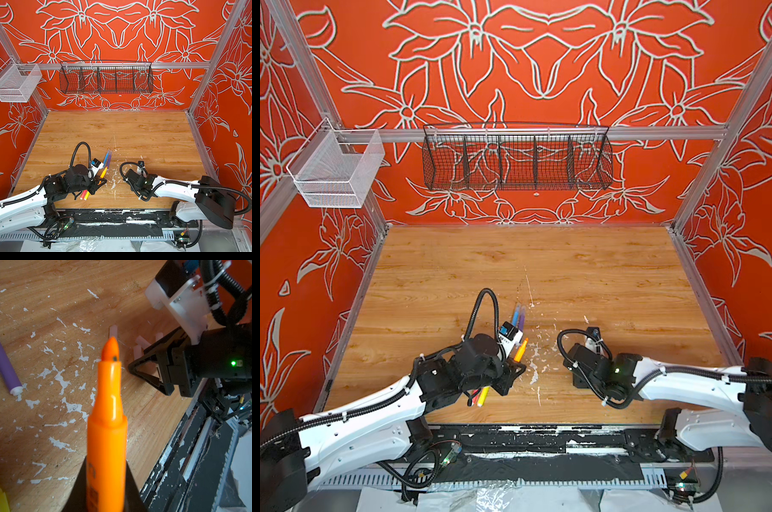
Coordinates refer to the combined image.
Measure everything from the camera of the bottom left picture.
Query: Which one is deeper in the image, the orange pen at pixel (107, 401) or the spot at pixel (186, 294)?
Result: The spot at pixel (186, 294).
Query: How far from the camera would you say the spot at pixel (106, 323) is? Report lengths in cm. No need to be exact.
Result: 28 cm.
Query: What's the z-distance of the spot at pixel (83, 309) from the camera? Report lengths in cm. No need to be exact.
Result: 26 cm.
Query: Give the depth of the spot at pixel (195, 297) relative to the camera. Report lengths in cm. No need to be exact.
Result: 17 cm.
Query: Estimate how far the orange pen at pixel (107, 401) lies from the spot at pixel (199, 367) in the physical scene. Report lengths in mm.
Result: 172 mm.
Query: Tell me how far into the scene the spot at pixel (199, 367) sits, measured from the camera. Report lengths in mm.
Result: 193 mm.
